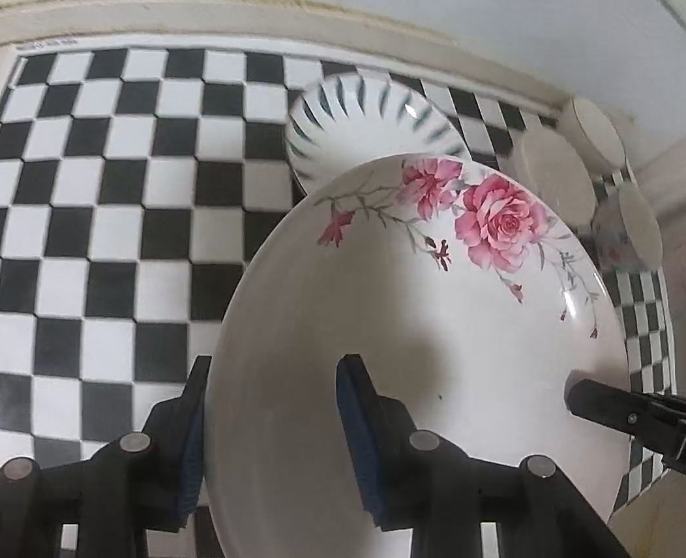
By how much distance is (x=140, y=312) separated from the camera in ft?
0.748

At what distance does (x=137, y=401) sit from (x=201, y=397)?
0.514ft

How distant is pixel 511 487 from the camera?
7.0 centimetres

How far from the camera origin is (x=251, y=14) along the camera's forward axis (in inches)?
11.33

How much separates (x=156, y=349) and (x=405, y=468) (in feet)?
0.654

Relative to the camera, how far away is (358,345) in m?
0.151

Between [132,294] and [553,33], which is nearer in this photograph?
[132,294]

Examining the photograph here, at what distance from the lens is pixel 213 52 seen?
0.296 meters

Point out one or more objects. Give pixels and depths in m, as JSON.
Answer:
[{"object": "checkered mat", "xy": [64, 222], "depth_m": 0.221}]

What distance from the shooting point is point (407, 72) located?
1.194 ft

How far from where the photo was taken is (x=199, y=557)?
200 millimetres

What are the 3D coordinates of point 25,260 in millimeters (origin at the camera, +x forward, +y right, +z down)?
(205, -212, -11)

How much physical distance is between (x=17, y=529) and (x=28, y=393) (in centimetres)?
20.7

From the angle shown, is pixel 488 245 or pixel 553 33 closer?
pixel 488 245

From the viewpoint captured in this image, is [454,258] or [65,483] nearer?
[65,483]

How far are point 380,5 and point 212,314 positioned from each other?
0.300 m

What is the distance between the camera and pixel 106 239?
23.0cm

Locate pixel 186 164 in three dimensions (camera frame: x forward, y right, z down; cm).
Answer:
(26.3, -11.2, -8.3)
